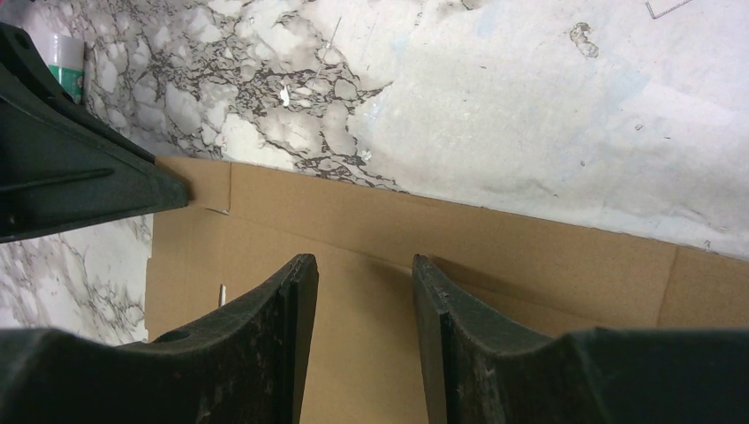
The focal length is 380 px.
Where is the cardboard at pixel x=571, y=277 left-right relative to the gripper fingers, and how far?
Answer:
Right 2.7 in
